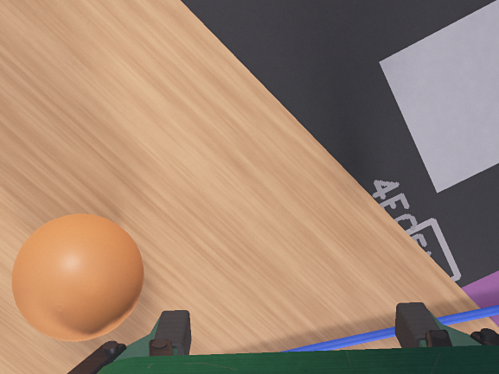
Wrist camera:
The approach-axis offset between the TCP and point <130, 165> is 2.4 cm.
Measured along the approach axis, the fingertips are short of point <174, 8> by 2.5 cm.
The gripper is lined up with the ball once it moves 6.8 cm to the left and 2.6 cm up.
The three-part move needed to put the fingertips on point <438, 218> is 5.7 cm to the right, 2.9 cm up and 2.5 cm forward.
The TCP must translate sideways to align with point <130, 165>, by 5.8 cm to the left.
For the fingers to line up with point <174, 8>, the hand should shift 4.0 cm to the left.
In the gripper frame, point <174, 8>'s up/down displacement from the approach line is 10.5 cm up.
